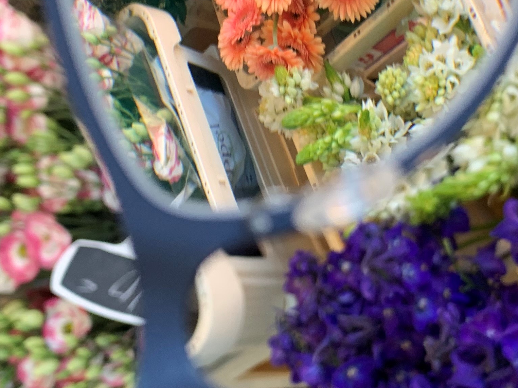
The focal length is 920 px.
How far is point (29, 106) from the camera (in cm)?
84.5
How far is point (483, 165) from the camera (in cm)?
98.1
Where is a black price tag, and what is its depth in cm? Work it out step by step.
Position in the image: (100, 280)
Opposite edges: (60, 257), (143, 318)
Apparent size = √((143 − 60)² + (318 − 257)²) = 103 px
True size ≈ 8.4 cm
Distance = focal length × true size / apparent size = 920 × 8.4 / 103 = 75.0 cm
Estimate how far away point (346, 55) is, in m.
1.003
